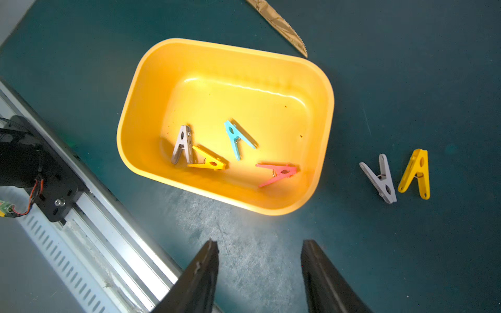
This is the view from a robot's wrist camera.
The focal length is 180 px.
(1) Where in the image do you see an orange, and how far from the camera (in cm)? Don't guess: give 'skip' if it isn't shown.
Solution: skip
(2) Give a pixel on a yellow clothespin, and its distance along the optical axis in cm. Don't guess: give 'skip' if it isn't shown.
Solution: column 208, row 159, 25.5 centimeters
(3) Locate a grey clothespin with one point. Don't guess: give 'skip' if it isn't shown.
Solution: column 182, row 144
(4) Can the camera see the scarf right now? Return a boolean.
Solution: false
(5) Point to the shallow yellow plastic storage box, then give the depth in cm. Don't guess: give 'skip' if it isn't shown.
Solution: column 217, row 60, 24.7 centimeters
